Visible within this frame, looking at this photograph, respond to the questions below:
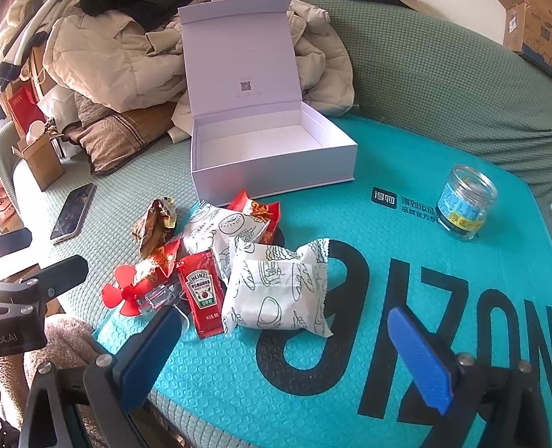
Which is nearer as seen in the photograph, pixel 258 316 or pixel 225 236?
pixel 258 316

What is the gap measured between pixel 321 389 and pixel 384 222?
8.42 inches

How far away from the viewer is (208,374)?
0.175 metres

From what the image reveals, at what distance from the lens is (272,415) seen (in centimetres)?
15.1

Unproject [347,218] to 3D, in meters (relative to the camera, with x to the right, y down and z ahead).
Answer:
(0.090, -0.007, 0.301)

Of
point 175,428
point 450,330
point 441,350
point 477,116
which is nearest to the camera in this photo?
point 441,350

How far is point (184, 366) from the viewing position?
7.02 inches

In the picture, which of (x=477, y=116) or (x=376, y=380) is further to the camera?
(x=477, y=116)

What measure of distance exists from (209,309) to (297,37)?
574mm

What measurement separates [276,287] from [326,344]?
0.230 feet

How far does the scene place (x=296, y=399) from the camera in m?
0.160

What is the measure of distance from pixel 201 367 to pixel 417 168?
0.443 m

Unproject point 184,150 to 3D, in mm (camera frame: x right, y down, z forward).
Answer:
(-181, -147, 451)

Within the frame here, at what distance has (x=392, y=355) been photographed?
181 millimetres

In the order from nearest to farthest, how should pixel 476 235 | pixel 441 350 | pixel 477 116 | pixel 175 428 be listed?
pixel 441 350, pixel 175 428, pixel 476 235, pixel 477 116

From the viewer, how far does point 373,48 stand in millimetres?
447

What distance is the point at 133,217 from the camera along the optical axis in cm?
31.8

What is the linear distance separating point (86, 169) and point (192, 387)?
533 mm

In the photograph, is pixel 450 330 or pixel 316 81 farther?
pixel 316 81

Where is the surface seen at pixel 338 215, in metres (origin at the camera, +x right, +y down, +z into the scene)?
(0.079, -0.011, 0.305)

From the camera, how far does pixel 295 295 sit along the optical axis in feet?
0.623

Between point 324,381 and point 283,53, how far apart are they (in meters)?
0.540

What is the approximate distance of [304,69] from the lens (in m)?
0.449
